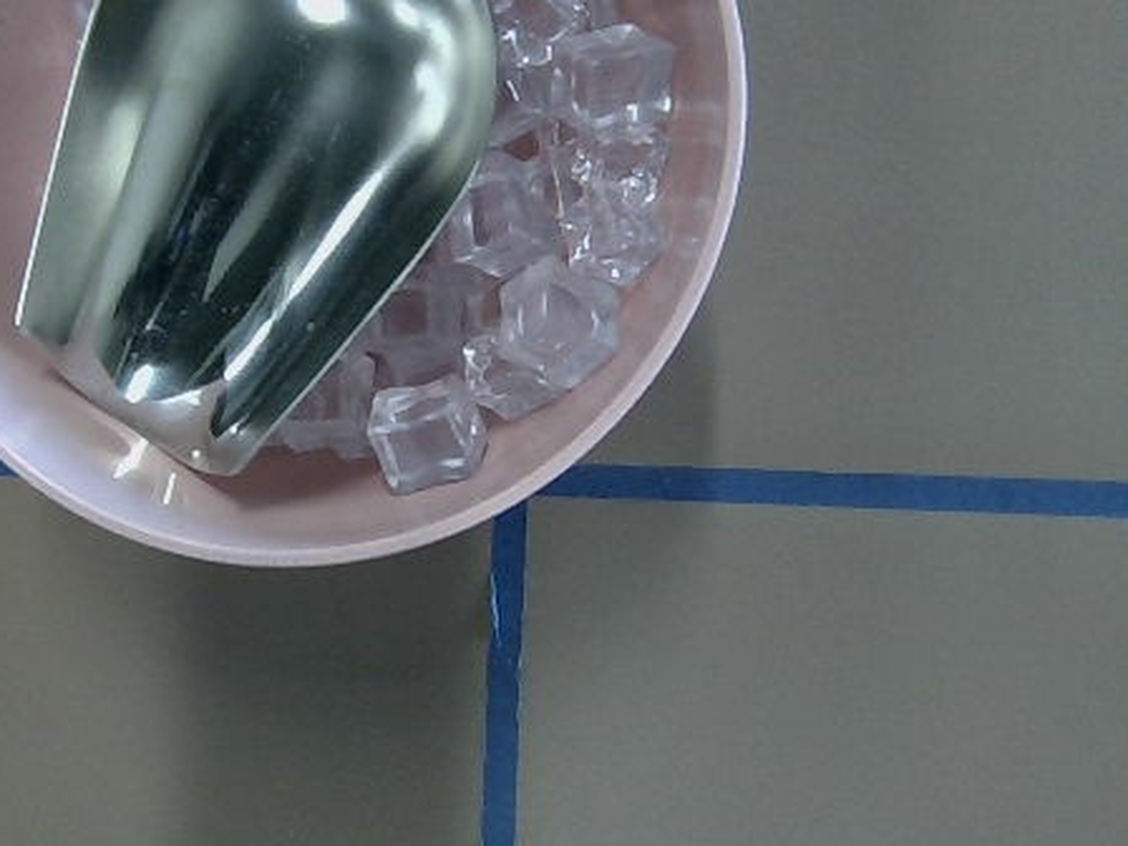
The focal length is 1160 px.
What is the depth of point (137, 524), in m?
0.261
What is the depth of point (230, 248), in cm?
27.9
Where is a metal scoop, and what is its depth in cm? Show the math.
Location: (275, 122)
Endpoints: (75, 72), (466, 181)
Span in pixels = sqrt((466 - 75)^2 + (181 - 72)^2) = 406 px
Real span: about 9.7 cm
Depth = focal length * real span / span in pixels = 1160 * 9.7 / 406 = 27.7 cm
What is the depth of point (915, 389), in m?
0.330
